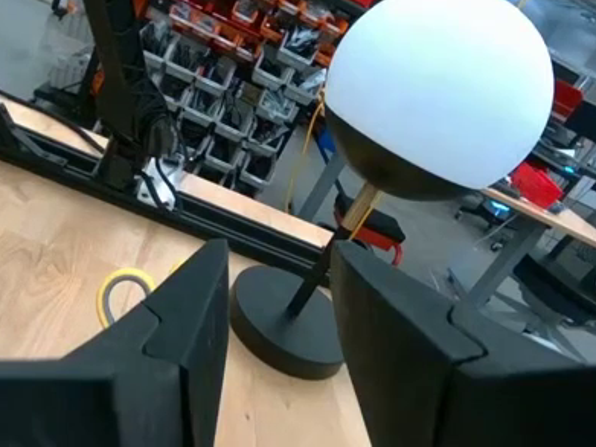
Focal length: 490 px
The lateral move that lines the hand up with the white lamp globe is 15.9 cm to the right.
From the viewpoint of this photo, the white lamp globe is 39.8 cm away.
